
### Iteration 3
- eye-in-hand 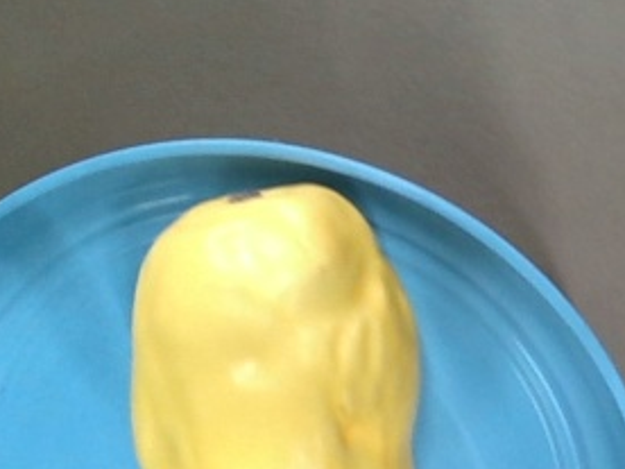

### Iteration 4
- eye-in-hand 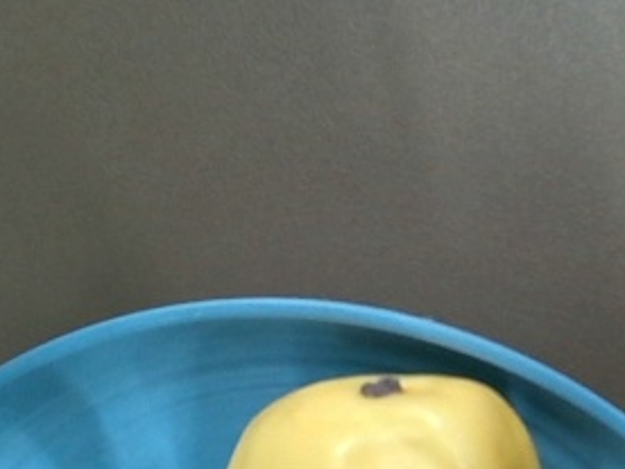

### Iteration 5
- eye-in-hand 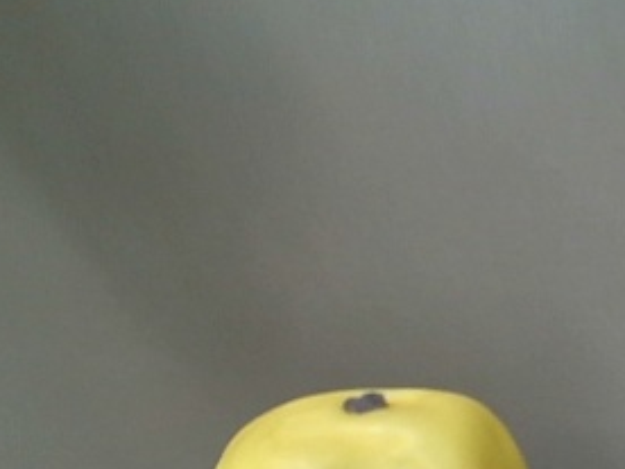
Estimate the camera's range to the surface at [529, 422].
~11.4 inches
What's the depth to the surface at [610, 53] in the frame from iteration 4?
~6.2 inches
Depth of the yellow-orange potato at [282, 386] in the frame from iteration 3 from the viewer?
~6.6 inches
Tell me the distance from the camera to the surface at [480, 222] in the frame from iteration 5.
~11.3 inches
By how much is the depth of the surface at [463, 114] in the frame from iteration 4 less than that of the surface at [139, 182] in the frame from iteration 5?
5.8 inches
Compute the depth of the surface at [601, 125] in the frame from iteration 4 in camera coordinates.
~6.2 inches
